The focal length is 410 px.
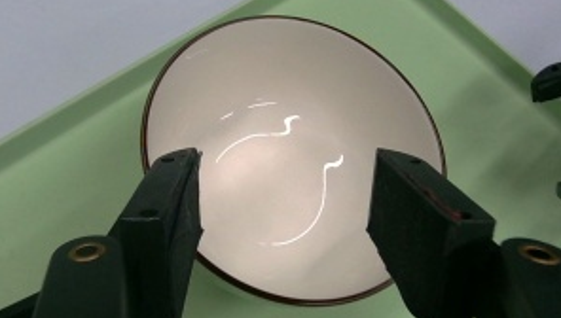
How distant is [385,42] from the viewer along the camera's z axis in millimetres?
340

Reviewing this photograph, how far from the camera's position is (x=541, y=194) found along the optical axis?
12.50 inches

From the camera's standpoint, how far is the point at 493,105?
13.42 inches

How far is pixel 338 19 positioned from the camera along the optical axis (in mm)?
337

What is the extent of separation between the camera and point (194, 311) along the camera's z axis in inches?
8.54

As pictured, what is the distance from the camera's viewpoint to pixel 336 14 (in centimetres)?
33.9
